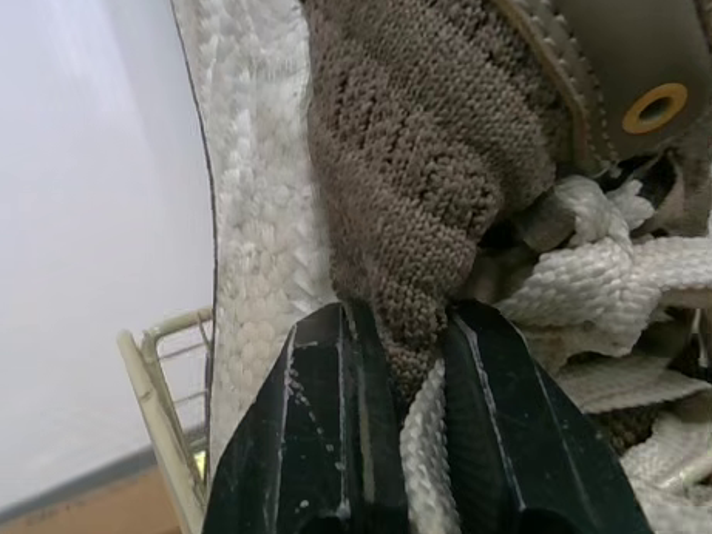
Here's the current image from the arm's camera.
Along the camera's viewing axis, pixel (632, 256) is 8.7 centimeters out.
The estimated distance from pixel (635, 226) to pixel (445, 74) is 4.1 centimeters.
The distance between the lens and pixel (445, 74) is 7.1 centimeters.
